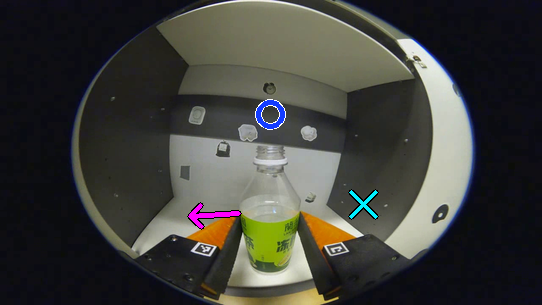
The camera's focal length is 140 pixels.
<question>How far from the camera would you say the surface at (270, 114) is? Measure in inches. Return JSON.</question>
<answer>{"result_in": 12.4}</answer>
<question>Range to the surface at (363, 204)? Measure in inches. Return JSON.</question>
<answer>{"result_in": 9.9}</answer>
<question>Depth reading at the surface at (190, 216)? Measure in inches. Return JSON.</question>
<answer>{"result_in": 9.9}</answer>
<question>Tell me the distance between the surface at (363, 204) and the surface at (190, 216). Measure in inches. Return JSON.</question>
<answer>{"result_in": 16.4}</answer>
